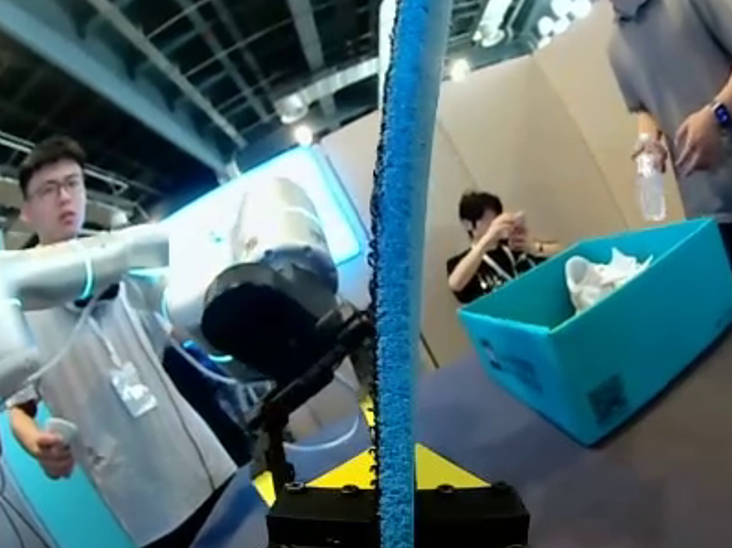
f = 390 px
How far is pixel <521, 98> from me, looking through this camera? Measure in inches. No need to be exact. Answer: 78 in.
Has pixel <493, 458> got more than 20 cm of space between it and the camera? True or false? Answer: True
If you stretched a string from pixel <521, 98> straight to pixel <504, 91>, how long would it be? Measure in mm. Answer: ~106 mm
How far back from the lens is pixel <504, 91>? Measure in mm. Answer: I'd say 1975 mm.
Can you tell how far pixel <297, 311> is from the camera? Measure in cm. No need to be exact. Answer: It's about 26 cm away.
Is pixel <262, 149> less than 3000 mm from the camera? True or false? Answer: False
